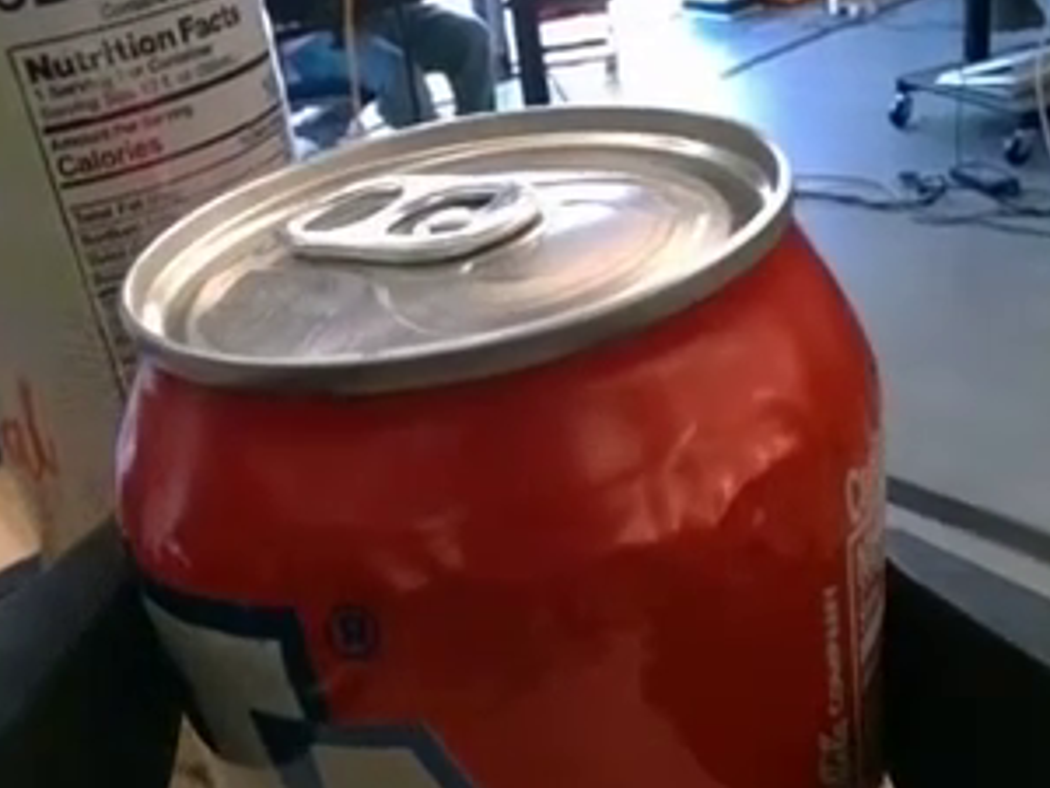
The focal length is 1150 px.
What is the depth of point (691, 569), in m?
0.076
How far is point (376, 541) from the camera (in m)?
0.075
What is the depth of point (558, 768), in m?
0.079
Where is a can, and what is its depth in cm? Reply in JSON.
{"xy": [505, 422], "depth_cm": 7.4}
